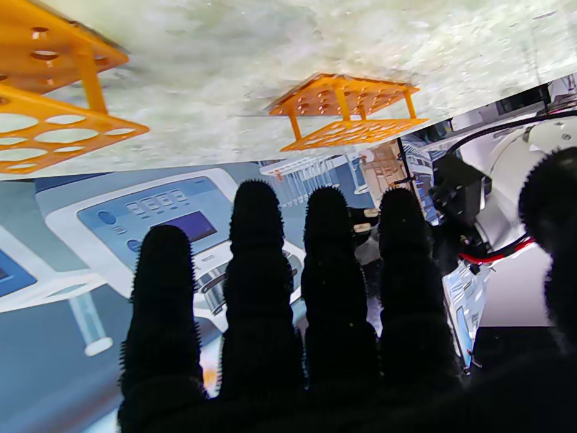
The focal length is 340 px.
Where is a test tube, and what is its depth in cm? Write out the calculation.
Position in the image: (81, 303)
Edges: (79, 295), (100, 352)
Size in pixels = √((100 - 79)² + (352 - 295)²) = 61 px
Actual size ≈ 9.9 cm
Distance from the camera = focal length × actual size / size in pixels = 340 × 9.9 / 61 = 55.2 cm
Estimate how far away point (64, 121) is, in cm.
17.1
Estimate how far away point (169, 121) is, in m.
0.355
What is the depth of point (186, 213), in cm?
74.0
